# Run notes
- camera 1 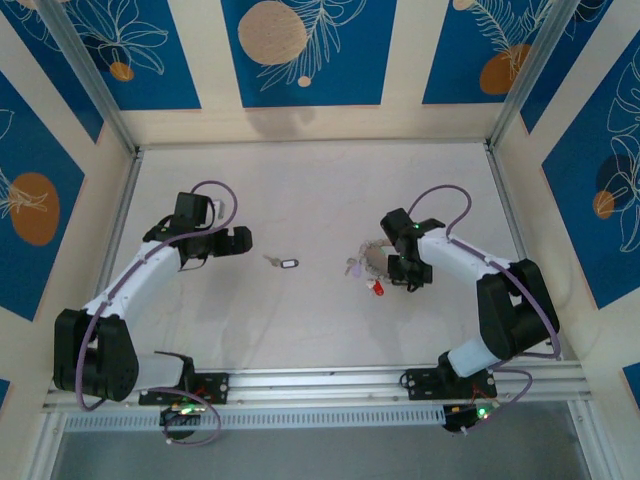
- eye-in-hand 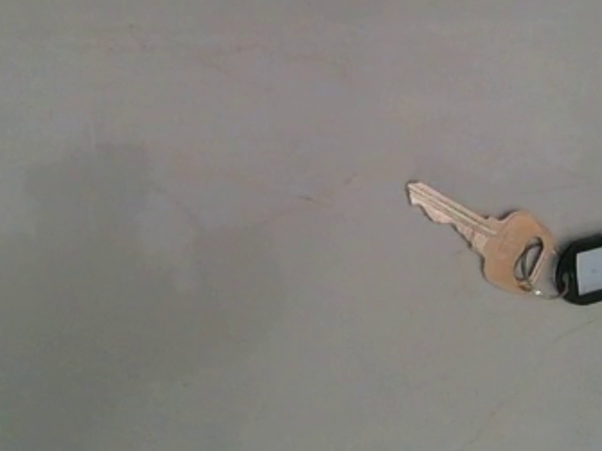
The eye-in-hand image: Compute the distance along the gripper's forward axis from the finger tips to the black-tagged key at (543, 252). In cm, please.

11.7cm.

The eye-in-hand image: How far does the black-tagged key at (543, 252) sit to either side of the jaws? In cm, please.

Right by 7.9cm.

